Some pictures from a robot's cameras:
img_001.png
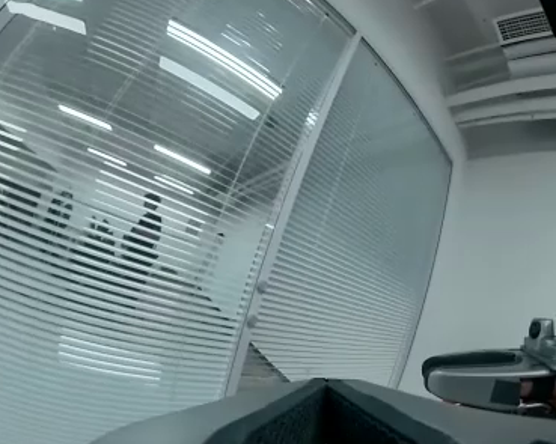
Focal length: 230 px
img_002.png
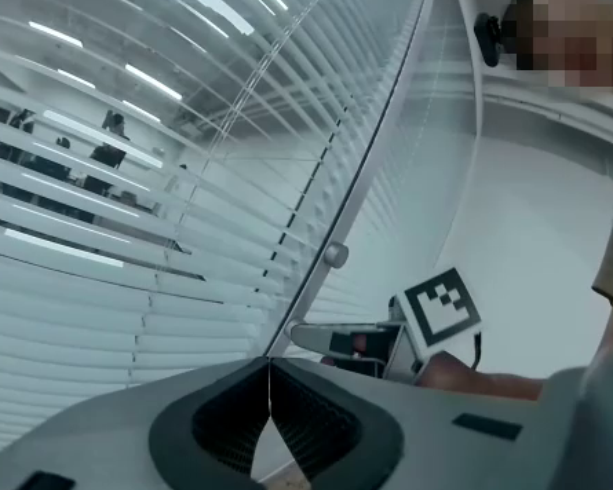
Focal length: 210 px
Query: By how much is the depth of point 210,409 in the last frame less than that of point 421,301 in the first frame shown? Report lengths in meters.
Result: 1.141 m
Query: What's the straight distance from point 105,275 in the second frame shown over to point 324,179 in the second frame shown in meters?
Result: 0.239 m
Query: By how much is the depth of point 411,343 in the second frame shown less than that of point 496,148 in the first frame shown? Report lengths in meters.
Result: 1.309 m
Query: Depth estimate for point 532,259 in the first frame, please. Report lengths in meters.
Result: 0.916 m
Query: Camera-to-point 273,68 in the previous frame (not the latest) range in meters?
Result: 0.782 m
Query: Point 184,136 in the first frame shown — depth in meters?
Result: 0.638 m
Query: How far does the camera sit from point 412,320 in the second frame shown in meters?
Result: 0.169 m
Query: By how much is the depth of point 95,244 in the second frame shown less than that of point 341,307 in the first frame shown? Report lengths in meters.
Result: 0.769 m
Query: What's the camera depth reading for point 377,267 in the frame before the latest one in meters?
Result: 0.986 m
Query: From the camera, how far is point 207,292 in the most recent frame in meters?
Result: 0.182 m
